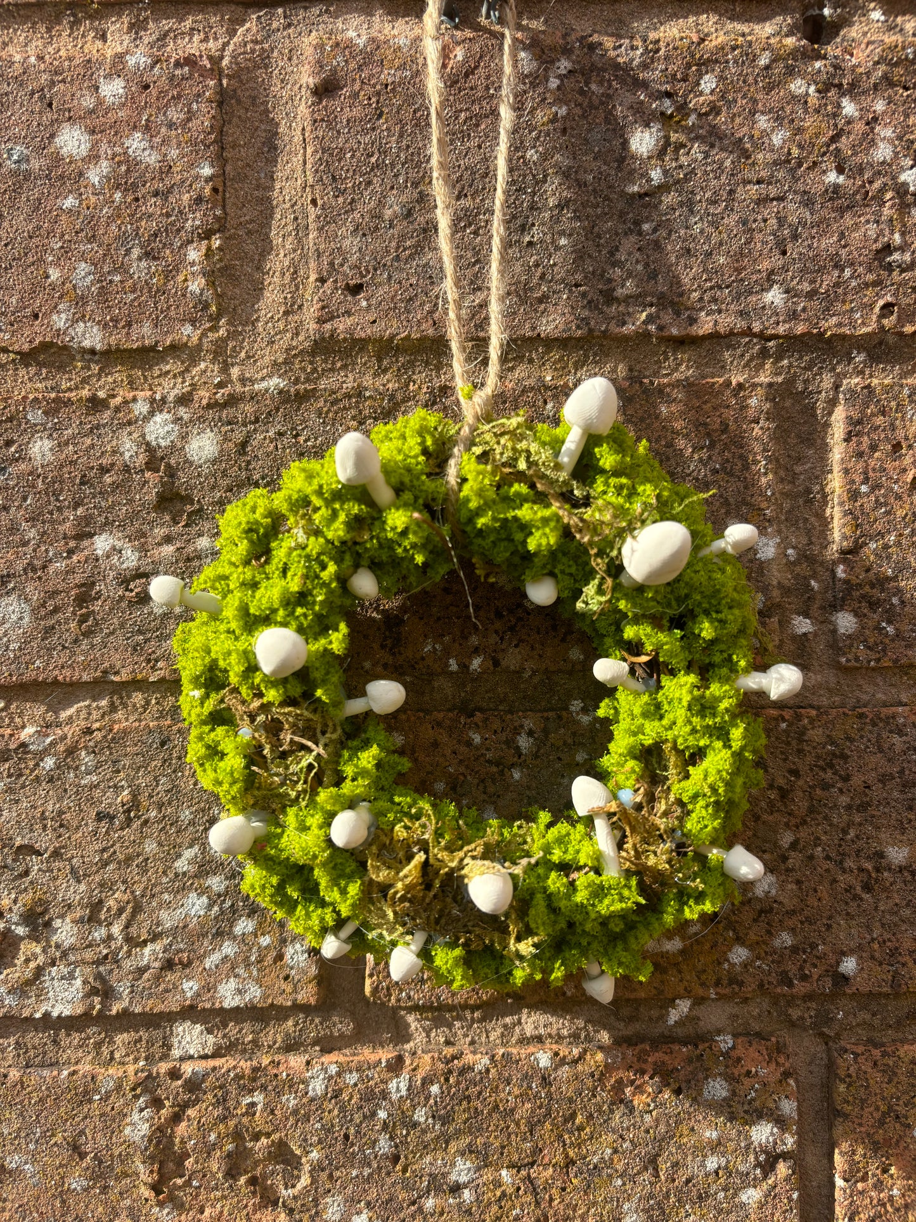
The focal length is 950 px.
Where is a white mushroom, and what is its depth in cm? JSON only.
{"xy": [602, 826], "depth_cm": 20.2}
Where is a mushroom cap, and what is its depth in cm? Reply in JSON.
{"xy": [657, 552], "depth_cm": 18.9}
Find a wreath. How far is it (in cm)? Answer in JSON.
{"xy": [353, 765], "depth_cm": 20.5}
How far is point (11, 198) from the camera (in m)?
0.235
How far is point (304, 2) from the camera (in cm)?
23.3
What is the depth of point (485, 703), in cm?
23.5
